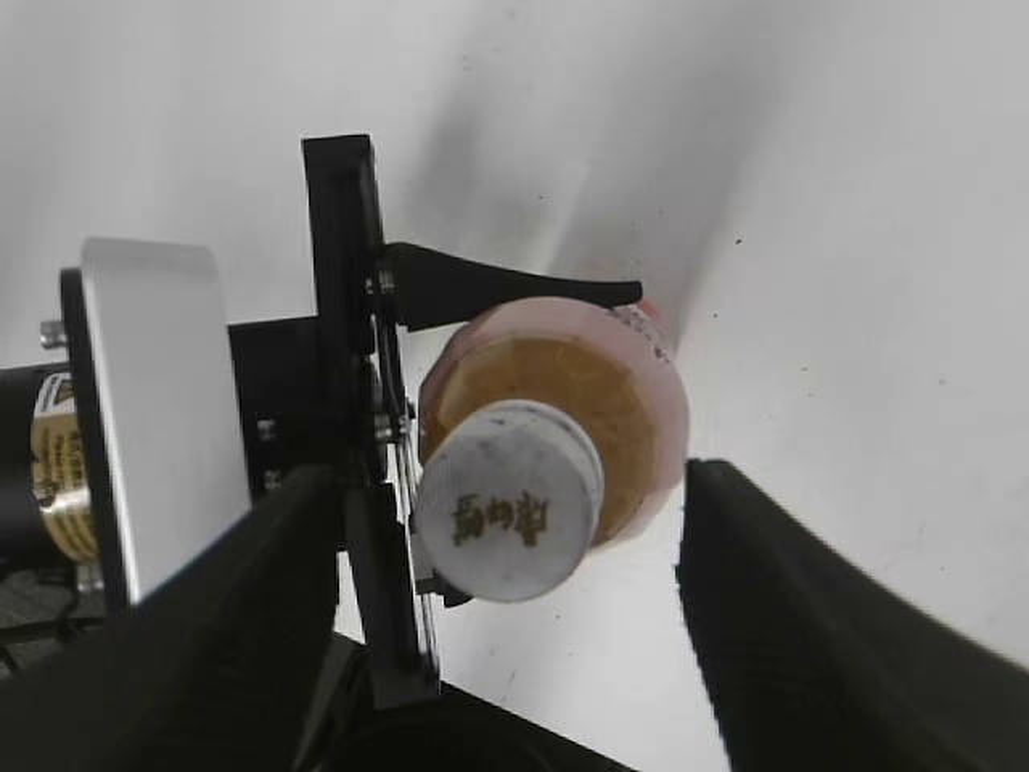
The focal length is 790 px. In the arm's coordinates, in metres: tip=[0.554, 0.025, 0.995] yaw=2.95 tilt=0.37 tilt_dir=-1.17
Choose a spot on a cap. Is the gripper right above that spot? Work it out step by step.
Cap: pixel (507, 497)
Going straight down, the gripper lands at: (510, 522)
Offset right in the picture ≈ 0.003 m
Offset up in the picture ≈ 0.010 m
Picture right, in the arm's axes = (cos(yaw), sin(yaw)) = (cos(2.95), sin(2.95)) = (-0.982, 0.190)
Picture up, in the arm's axes = (-sin(yaw), cos(yaw)) = (-0.190, -0.982)
Move = offset right × picture right + offset up × picture up = 0.003 × (-0.982, 0.190) + 0.010 × (-0.190, -0.982) = (-0.005, -0.009) m
Goal = tip + move = (0.554, 0.025) + (-0.005, -0.009) = (0.549, 0.016) m
Length of the move = √((-0.005)² + (-0.009)²) = 0.010 m
Lined up (within 0.02 m)? 0.010 < 0.02, so yes
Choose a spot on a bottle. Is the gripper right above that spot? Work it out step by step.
Bottle: pixel (619, 396)
Going straight down, the gripper lands at: (510, 522)
Offset right in the picture ≈ 0.015 m
Offset up in the picture ≈ 0.016 m
Picture right, in the arm's axes = (cos(yaw), sin(yaw)) = (cos(2.95), sin(2.95)) = (-0.982, 0.190)
Picture up, in the arm's axes = (-sin(yaw), cos(yaw)) = (-0.190, -0.982)
Move = offset right × picture right + offset up × picture up = 0.015 × (-0.982, 0.190) + 0.016 × (-0.190, -0.982) = (-0.018, -0.013) m
Goal = tip + move = (0.554, 0.025) + (-0.018, -0.013) = (0.536, 0.012) m
Length of the move = √((-0.018)² + (-0.013)²) = 0.022 m
Lined up (within 0.02 m)? 0.022 ≥ 0.02, so no
